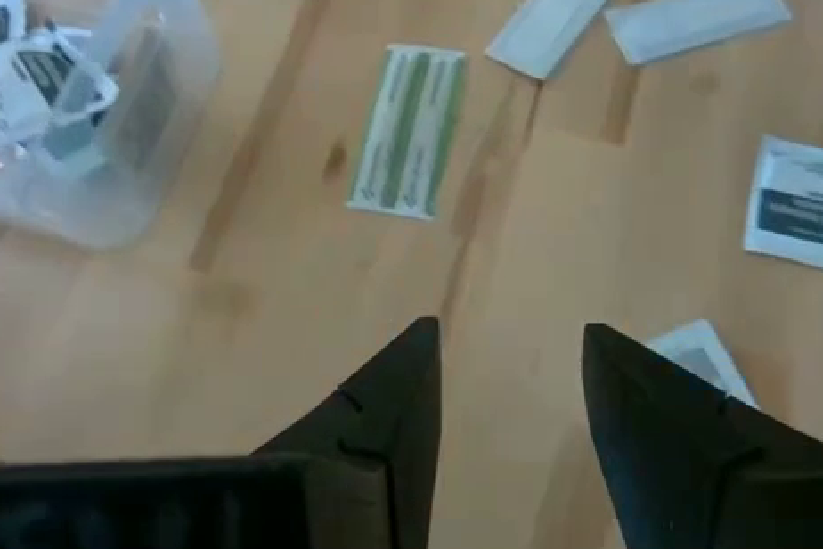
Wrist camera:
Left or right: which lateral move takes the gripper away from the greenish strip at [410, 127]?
Right.

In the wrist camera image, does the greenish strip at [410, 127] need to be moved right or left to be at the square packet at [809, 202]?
Right.

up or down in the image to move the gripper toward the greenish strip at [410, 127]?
Up.

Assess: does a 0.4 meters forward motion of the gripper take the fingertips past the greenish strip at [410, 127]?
Yes.

